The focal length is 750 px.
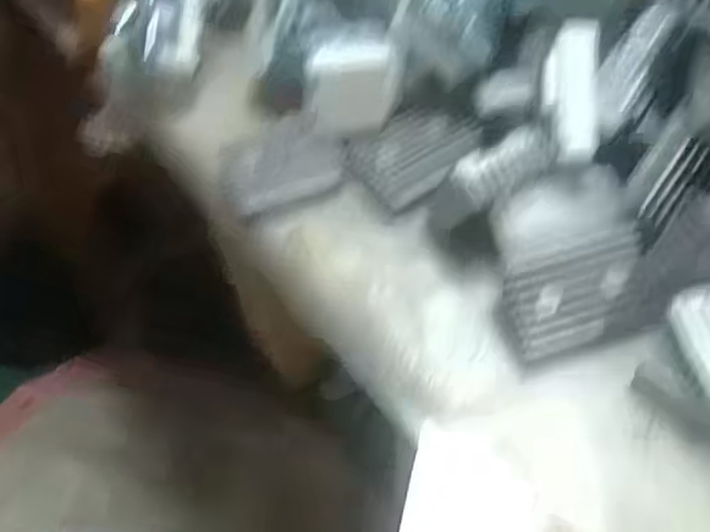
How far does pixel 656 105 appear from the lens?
25.9cm

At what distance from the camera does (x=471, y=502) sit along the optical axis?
23.8 centimetres

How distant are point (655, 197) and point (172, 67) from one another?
19.5 centimetres

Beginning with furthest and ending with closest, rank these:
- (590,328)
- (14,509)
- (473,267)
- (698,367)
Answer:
(14,509)
(473,267)
(590,328)
(698,367)

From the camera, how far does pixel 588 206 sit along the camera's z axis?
267 millimetres

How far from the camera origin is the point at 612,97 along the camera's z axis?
0.255 meters

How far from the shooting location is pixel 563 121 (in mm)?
252

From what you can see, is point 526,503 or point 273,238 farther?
point 273,238

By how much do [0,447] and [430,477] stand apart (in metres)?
0.932

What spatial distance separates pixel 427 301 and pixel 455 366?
1.05 inches

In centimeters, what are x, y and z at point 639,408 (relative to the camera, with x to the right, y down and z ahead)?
(9.1, 4.6, 24.7)

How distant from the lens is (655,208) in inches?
9.78

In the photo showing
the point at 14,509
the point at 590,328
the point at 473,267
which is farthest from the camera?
the point at 14,509

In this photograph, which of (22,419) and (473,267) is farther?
(22,419)

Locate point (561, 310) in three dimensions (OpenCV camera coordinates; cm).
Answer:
(6.7, 1.5, 25.0)

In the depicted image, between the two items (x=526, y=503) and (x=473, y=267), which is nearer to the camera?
(x=526, y=503)

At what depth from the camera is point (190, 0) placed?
31.9cm

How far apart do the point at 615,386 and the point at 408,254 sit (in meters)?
0.085

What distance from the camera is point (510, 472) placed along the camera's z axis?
237 millimetres

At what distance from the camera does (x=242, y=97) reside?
1.088 feet

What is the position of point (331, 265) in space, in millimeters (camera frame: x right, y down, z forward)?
(-9, 0, 281)

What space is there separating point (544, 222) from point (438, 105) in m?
0.070

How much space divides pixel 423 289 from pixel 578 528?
95 millimetres
